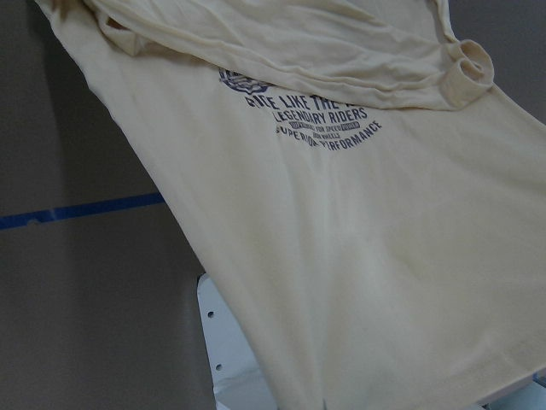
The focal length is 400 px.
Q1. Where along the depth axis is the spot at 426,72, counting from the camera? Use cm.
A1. Approx. 44.6 cm

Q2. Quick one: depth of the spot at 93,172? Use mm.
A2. Approx. 333 mm

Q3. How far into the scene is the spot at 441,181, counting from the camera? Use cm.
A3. Approx. 41.8 cm

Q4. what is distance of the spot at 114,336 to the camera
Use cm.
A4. Approx. 36.0 cm

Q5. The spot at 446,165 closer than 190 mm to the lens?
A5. Nope

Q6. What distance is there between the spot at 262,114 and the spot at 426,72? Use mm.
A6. Approx. 215 mm

